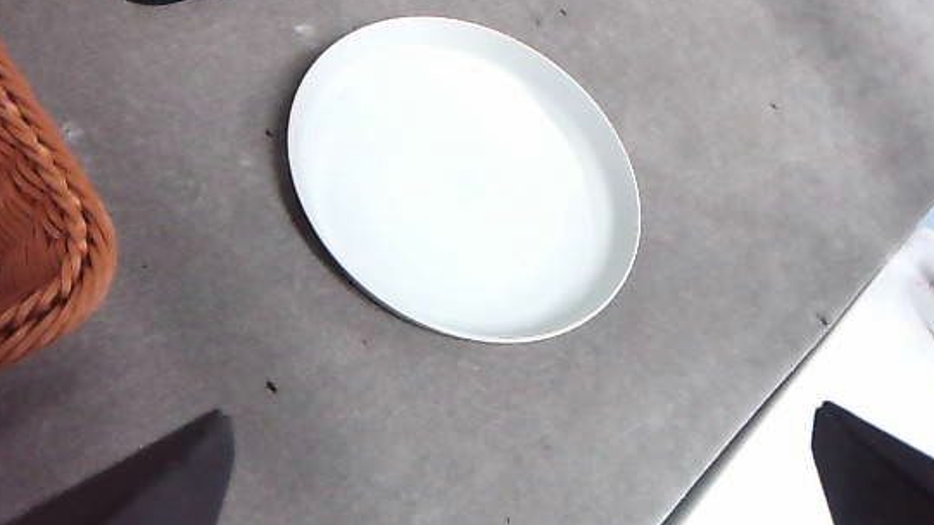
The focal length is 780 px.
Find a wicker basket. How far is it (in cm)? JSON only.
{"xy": [38, 247], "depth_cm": 26.0}
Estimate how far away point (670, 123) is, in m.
0.50
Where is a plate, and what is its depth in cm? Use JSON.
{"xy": [465, 178], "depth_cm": 40.4}
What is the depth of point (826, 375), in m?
0.46
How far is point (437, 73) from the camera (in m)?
0.43
